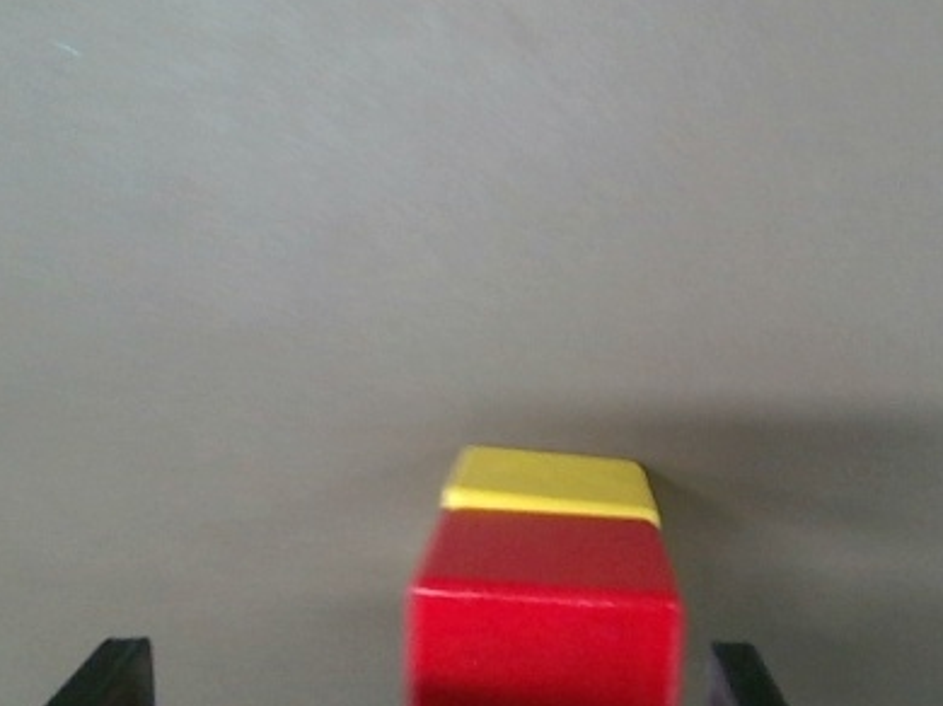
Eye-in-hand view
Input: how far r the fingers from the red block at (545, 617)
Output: 2.3 centimeters
